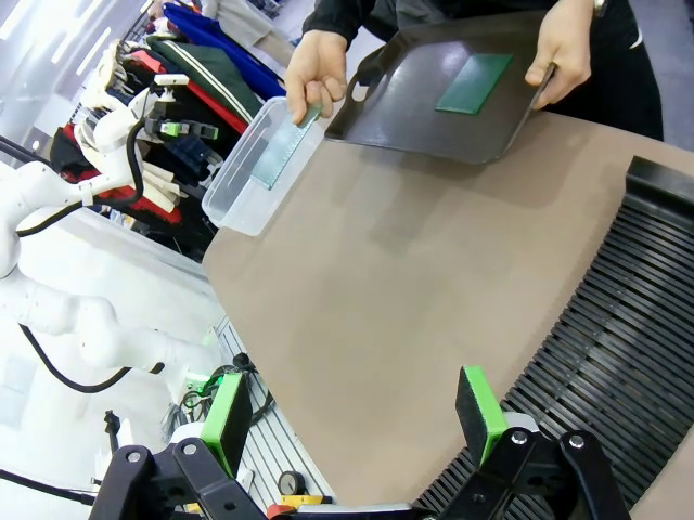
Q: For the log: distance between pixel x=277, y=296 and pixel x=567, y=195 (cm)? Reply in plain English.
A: Around 53.0 cm, point to point.
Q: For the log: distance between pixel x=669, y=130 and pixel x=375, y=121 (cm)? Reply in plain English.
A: About 132.8 cm apart.
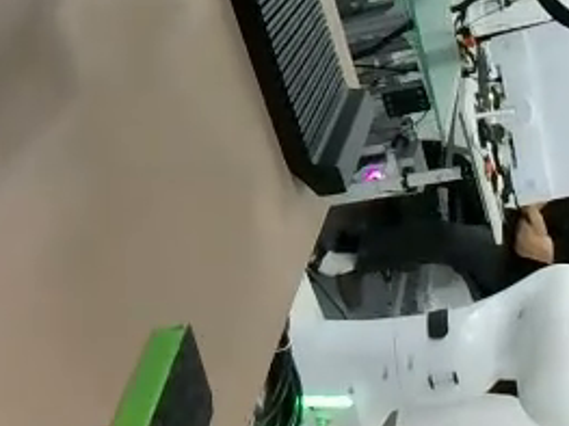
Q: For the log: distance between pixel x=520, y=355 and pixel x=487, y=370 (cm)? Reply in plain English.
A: Around 4.8 cm, point to point.
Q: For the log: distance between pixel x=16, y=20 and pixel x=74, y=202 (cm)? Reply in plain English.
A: About 10.3 cm apart.
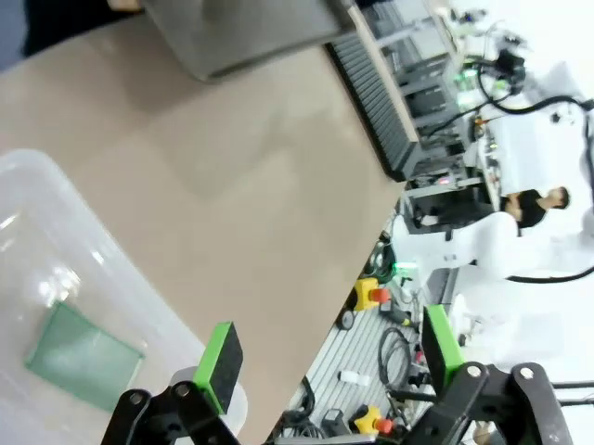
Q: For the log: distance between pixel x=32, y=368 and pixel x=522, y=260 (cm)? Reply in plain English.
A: Around 103.0 cm, point to point.
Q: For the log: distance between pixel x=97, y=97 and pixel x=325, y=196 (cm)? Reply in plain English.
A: About 42.2 cm apart.
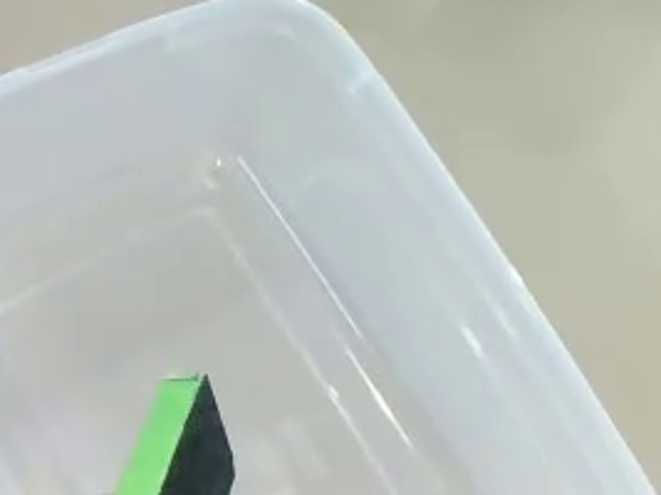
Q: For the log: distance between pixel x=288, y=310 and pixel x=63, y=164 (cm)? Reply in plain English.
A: Around 12.0 cm, point to point.
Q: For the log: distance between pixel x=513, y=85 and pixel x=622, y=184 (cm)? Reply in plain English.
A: About 8.8 cm apart.
